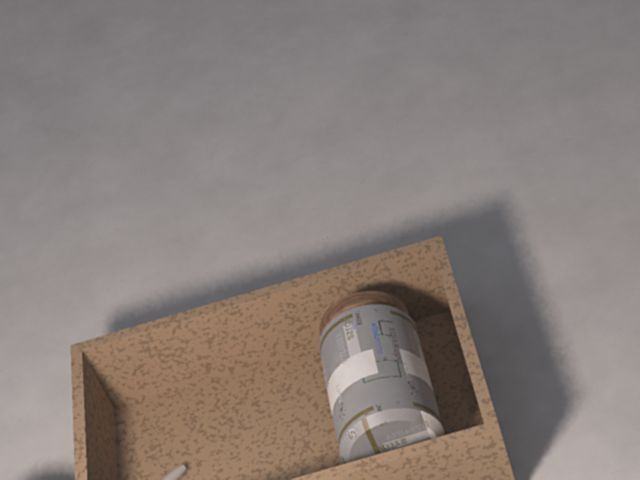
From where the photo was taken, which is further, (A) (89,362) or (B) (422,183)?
(B) (422,183)

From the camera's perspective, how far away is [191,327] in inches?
48.23

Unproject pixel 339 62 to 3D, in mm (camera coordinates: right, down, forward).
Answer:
(19, -171, 1528)

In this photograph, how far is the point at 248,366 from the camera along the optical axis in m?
1.262

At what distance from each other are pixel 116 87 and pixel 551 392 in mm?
626

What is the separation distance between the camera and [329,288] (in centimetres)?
121.8

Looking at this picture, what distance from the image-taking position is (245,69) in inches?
61.42

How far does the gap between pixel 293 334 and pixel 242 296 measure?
5.6 cm

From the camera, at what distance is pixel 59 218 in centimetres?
146.9

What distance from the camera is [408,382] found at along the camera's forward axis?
1120 mm

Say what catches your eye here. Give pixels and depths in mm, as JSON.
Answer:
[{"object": "jar", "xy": [376, 376], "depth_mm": 1121}]

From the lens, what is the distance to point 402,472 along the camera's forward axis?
3.534 feet

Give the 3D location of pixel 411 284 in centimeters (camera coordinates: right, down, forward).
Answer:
(7.1, 3.4, 122.8)

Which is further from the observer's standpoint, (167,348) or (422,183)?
(422,183)

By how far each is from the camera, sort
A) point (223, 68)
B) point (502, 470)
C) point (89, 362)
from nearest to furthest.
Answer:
point (502, 470), point (89, 362), point (223, 68)

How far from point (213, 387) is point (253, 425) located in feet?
0.190

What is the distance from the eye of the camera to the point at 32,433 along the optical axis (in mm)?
1280

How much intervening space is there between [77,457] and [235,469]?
4.83 inches
